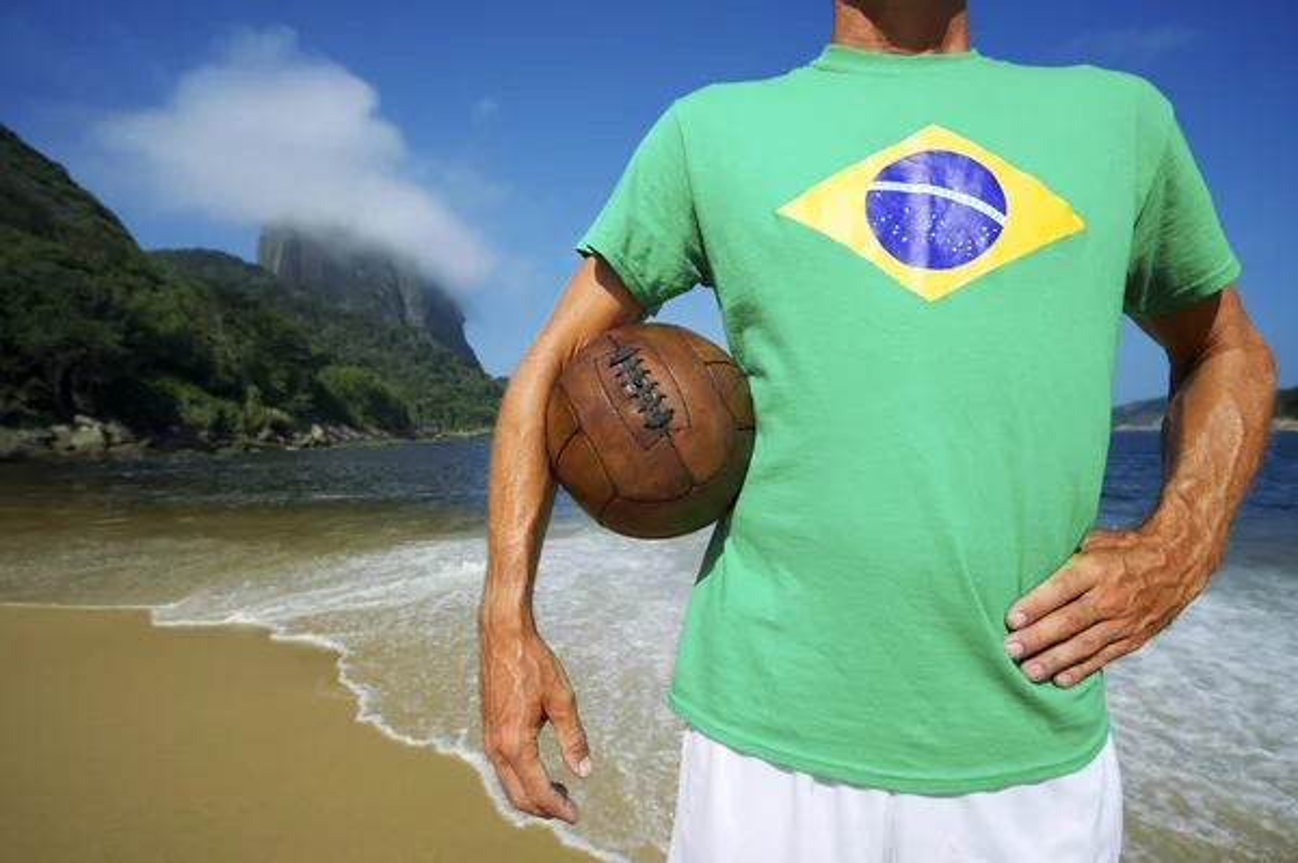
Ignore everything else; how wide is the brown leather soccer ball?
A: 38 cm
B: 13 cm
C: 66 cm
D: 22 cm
D
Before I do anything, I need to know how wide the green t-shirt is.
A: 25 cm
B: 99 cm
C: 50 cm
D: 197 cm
C
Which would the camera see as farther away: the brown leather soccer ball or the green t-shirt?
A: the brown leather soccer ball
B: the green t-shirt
A
